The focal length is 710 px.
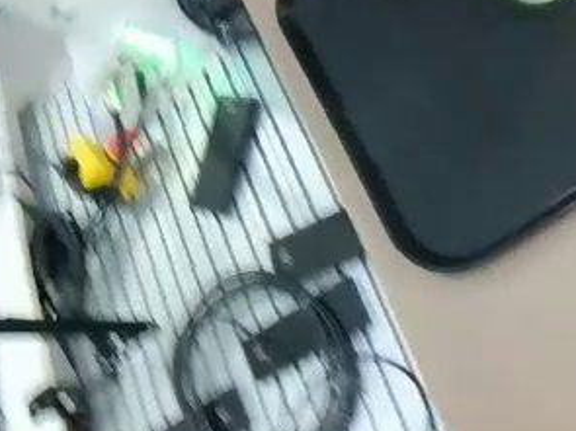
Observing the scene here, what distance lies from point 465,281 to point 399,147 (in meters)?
0.121

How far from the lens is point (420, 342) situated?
51.2 cm

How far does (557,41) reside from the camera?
1.594ft

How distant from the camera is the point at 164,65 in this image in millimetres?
904

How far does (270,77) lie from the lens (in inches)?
32.97

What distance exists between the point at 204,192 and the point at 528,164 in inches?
17.62

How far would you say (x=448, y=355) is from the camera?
1.632ft

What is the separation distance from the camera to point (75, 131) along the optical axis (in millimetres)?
1035

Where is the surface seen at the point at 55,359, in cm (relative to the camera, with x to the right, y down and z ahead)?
(-31.6, 19.3, 90.0)

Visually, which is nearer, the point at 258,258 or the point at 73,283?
the point at 258,258

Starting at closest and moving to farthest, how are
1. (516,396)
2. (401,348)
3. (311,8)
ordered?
(516,396) → (311,8) → (401,348)

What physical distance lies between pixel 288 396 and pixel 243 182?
0.260 m

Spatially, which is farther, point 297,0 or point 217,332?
point 217,332

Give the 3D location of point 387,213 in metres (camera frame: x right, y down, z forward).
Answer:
(0.076, -0.002, 0.533)

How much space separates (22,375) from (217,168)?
0.407 meters

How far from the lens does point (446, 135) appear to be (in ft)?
1.732

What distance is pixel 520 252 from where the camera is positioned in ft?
1.577

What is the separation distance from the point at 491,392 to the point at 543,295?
0.079m

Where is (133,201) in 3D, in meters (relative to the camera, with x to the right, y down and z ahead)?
(-0.209, -0.020, 0.937)

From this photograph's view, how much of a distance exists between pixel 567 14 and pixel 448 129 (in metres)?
0.130

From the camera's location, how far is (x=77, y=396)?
864mm

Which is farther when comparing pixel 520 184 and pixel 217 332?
pixel 217 332

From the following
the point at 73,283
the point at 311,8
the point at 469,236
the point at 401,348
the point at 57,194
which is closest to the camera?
the point at 469,236
